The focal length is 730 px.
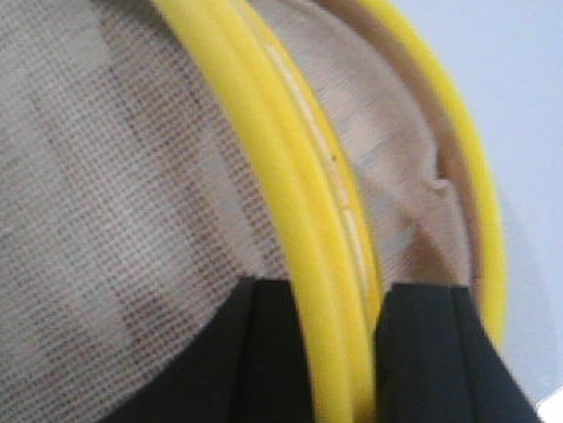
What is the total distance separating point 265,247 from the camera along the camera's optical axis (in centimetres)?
15.0

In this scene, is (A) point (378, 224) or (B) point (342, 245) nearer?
(B) point (342, 245)

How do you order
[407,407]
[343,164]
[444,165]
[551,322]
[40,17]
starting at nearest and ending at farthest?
[407,407] < [343,164] < [40,17] < [444,165] < [551,322]

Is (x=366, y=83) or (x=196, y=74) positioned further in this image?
(x=366, y=83)

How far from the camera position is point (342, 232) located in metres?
0.090

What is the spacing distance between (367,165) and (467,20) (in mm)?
94

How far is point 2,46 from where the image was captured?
158mm

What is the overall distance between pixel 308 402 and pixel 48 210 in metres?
0.088

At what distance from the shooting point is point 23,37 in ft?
0.516

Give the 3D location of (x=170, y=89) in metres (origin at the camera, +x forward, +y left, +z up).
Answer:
(0.153, 0.023, 0.025)

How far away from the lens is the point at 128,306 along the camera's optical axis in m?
0.152

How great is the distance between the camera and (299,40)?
9.00 inches

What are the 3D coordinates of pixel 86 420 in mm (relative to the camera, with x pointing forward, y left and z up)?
(152, 38, -41)

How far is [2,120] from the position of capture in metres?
0.158

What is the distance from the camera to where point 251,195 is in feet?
0.494

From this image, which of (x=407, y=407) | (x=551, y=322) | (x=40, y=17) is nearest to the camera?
(x=407, y=407)

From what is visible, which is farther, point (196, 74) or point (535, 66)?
point (535, 66)

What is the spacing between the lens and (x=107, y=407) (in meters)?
0.151

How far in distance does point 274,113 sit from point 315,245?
1.7cm

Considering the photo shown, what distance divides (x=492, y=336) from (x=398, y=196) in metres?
0.051

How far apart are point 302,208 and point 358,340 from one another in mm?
18

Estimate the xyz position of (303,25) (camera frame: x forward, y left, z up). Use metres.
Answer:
(0.229, -0.007, 0.059)

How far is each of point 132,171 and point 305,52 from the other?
9.3cm
